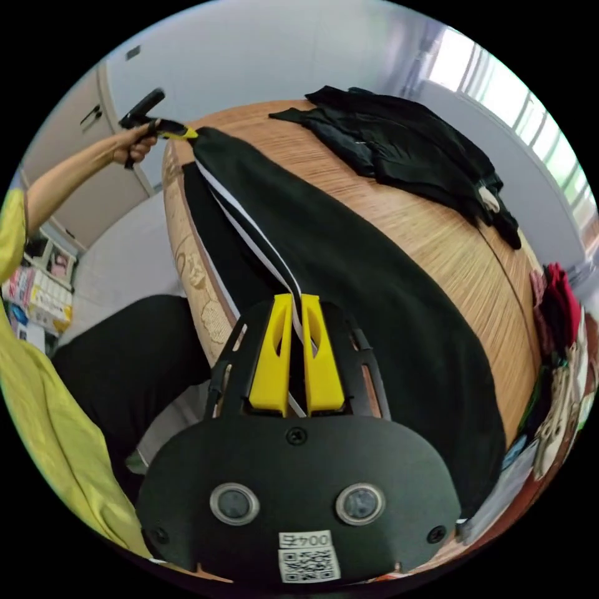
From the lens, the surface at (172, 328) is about 10 inches away.
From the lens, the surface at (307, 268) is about 10 inches away.
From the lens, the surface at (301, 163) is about 15 inches away.
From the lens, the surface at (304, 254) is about 11 inches away.
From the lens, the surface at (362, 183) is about 15 inches away.
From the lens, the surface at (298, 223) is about 12 inches away.
